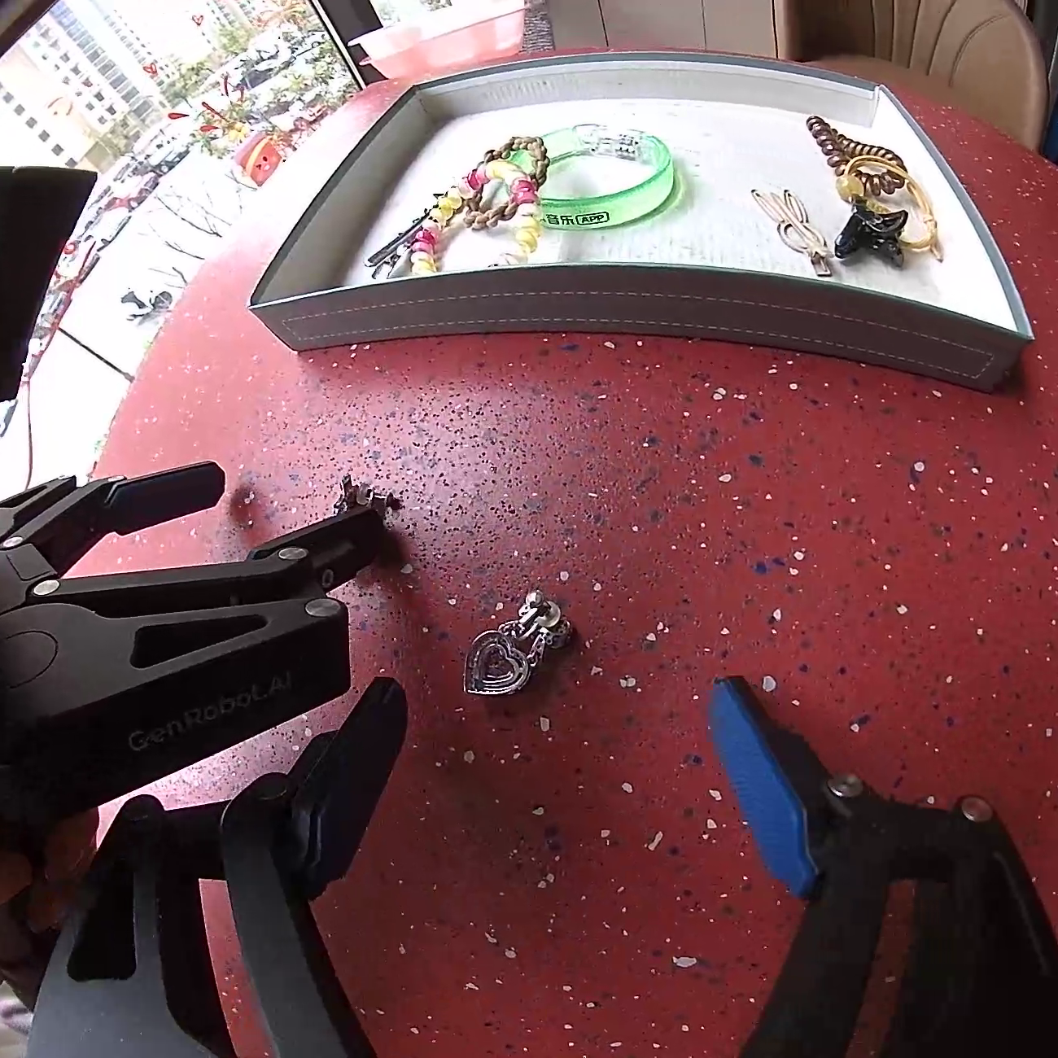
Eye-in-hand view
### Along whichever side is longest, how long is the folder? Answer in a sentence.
The camera can't see the folder from here.

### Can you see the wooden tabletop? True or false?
false

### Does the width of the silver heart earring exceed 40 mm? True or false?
false

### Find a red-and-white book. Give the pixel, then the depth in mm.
No red-and-white book in view, so I can't say.

